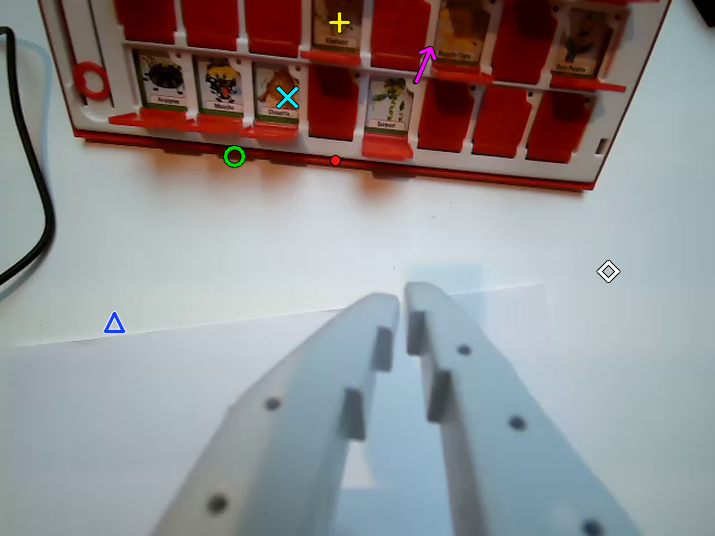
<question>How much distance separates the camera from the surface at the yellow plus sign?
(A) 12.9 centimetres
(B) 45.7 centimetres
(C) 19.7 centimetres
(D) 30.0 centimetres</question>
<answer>(C)</answer>
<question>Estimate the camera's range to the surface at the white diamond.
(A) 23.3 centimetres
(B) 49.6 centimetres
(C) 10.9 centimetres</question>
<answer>(A)</answer>
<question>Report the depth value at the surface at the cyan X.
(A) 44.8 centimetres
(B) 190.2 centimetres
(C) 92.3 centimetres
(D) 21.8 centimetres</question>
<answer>(D)</answer>
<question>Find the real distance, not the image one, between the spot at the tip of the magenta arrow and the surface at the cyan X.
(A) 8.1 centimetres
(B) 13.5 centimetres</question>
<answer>(A)</answer>
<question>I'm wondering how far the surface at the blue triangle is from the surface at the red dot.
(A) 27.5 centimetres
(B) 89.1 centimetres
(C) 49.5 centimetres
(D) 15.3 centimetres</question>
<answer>(D)</answer>
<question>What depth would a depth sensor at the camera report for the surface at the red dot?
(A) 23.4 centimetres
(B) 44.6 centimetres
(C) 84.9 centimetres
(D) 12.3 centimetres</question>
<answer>(A)</answer>
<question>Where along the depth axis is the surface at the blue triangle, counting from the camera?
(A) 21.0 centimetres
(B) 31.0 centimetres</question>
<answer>(A)</answer>
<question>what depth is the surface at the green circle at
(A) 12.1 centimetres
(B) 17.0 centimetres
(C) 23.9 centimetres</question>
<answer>(C)</answer>
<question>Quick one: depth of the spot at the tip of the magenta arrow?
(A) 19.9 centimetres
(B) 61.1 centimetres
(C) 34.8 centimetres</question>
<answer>(A)</answer>
